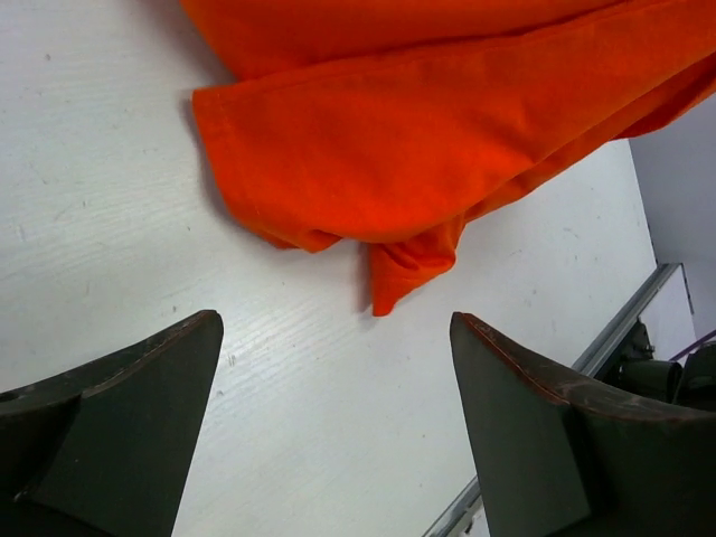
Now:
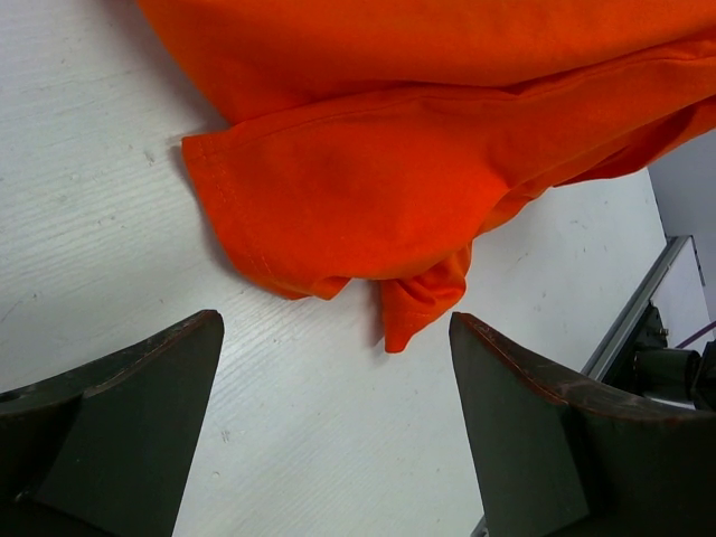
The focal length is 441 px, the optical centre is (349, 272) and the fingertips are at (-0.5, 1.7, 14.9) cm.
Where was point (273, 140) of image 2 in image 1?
[275, 96]
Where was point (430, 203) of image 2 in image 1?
[425, 173]
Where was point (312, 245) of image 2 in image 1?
[307, 200]
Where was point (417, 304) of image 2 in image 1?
[403, 270]
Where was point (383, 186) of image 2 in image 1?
[377, 148]
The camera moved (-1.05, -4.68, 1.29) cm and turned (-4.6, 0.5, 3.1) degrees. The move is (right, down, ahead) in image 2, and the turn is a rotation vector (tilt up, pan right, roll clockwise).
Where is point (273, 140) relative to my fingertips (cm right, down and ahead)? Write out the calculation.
Same point in image 1: (275, 96)
Lens distortion: small
With the camera's turn undone = (275, 96) rotated by (4.6, -0.5, -3.1) degrees = (258, 58)
Shift in y = 58 − 140 = -82 px
Pixels from centre = 58 − 272 = -214 px
Depth = (focal length × move down − pixels from centre × move ahead) / shift = (441 × (-4.68) − (-214) × 1.29) / (-82) = (-2063.88 − (-276.06)) / (-82) = -1787.82 / (-82) = 21.8 cm
Right of the camera = (x − centre x) × depth / focal length = (273 − 349) × 21.8 / 441 = -3.8 cm
Down from the camera = (y − centre y) × depth / focal length = (140 − 272) × 21.8 / 441 = -6.5 cm
From the fingertips = (right, down, depth) − fingertips = (-3.8, -6.5, 21.8) − (-0.5, 1.7, 14.9) = (-3.3, -8.2, 6.9) cm
Would closing now pinch that exact spot? no
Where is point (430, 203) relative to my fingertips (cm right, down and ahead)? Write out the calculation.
Same point in image 1: (425, 173)
Lens distortion: small
With the camera's turn undone = (425, 173) rotated by (4.6, -0.5, -3.1) degrees = (416, 131)
Shift in y = 131 − 203 = -72 px
Pixels from centre = 131 − 272 = -141 px
Depth = (focal length × move down − pixels from centre × move ahead) / shift = (441 × (-4.68) − (-141) × 1.29) / (-72) = (-2063.88 − (-181.89)) / (-72) = -1881.99 / (-72) = 26.1 cm
Right of the camera = (x − centre x) × depth / focal length = (430 − 349) × 26.1 / 441 = 4.8 cm
Down from the camera = (y − centre y) × depth / focal length = (203 − 272) × 26.1 / 441 = -4.1 cm
From the fingertips = (right, down, depth) − fingertips = (4.8, -4.1, 26.1) − (-0.5, 1.7, 14.9) = (5.3, -5.8, 11.2) cm
Would closing now pinch that exact spot? no
